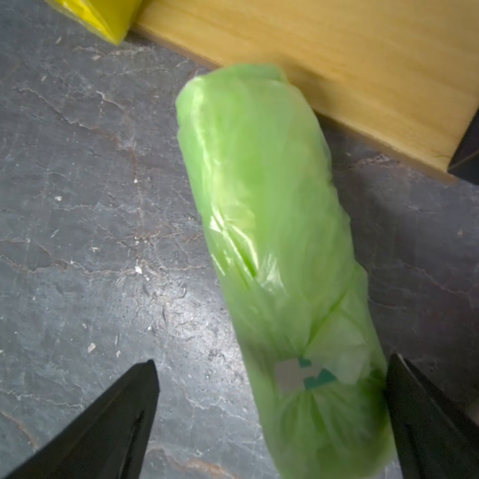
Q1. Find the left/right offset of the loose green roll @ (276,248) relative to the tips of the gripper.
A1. right 0.002 m

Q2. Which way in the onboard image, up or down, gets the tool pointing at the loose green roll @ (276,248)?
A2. up

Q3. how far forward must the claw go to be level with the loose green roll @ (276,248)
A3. 0.013 m

